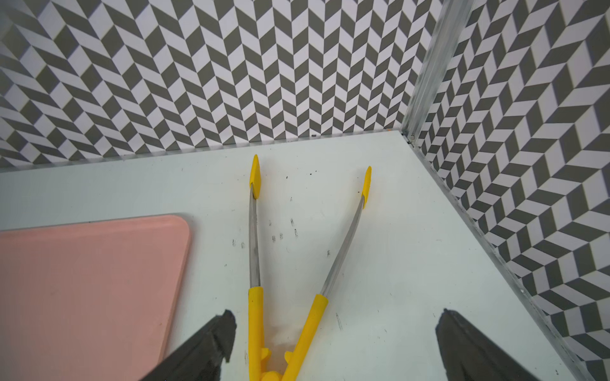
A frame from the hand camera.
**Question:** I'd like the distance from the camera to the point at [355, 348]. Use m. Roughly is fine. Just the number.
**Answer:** 0.22

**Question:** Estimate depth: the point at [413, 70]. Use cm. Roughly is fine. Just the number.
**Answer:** 41

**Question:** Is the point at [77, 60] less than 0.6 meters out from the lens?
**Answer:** yes

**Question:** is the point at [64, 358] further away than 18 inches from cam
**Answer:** no

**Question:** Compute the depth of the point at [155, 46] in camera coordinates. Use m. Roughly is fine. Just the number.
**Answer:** 0.30

